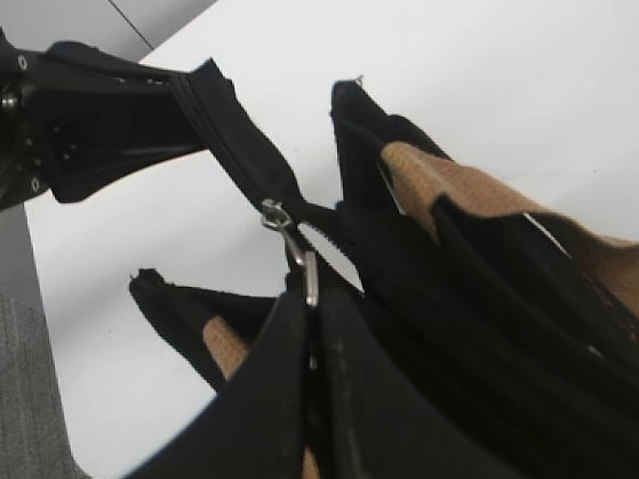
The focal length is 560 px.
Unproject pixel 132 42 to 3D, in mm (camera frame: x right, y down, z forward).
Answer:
(-248, -261, 741)

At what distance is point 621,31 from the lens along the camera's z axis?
0.352 meters

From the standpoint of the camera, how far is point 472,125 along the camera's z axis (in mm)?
375

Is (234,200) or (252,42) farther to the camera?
(252,42)

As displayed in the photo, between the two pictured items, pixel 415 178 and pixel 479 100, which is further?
pixel 479 100

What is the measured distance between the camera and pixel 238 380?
8.5 centimetres

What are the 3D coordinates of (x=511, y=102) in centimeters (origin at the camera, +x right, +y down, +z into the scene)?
(12.6, -9.0, 36.8)

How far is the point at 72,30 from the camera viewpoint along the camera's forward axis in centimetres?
70.8

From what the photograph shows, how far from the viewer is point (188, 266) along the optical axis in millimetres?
451

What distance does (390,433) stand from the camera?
71mm

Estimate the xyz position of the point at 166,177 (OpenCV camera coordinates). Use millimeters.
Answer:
(-143, -58, 522)

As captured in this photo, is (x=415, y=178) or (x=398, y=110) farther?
(x=398, y=110)

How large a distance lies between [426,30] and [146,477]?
0.436 metres

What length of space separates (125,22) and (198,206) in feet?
1.243

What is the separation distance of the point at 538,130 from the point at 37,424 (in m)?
1.427

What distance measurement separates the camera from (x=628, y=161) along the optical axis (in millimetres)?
310

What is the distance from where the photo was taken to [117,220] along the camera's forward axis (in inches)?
20.89

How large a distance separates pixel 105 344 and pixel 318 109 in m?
0.257

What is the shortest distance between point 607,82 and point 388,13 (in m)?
0.202

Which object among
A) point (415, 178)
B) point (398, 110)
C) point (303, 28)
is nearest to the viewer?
point (415, 178)

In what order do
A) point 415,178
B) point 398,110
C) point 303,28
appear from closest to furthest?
1. point 415,178
2. point 398,110
3. point 303,28

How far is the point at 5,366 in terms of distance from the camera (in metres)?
1.565

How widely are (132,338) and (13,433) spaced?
1219 mm
